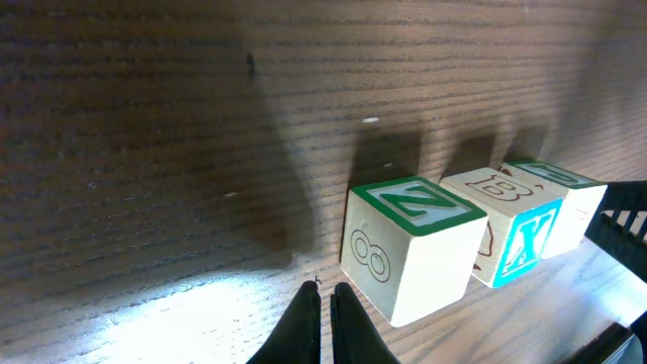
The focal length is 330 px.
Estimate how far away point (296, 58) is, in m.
0.078
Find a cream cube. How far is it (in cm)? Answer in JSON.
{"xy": [580, 190], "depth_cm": 12.0}
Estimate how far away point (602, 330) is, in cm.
42.2
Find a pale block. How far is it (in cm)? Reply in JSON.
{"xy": [414, 228], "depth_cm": 8.3}
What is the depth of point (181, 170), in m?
0.074
